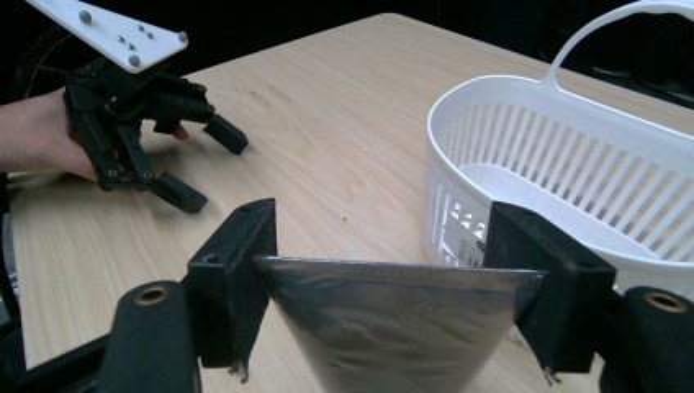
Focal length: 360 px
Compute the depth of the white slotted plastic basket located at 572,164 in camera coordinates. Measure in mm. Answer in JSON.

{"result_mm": 231}

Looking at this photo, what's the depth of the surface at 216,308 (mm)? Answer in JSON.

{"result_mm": 68}

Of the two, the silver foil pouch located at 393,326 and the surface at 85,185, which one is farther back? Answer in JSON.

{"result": "surface at 85,185"}

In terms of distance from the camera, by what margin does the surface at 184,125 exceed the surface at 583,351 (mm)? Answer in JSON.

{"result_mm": 326}

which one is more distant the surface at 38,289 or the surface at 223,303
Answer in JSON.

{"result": "surface at 38,289"}

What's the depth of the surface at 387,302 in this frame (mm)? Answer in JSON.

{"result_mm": 72}

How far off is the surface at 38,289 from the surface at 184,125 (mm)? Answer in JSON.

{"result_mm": 208}

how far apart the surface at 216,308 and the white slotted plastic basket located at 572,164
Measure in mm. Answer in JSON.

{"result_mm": 241}

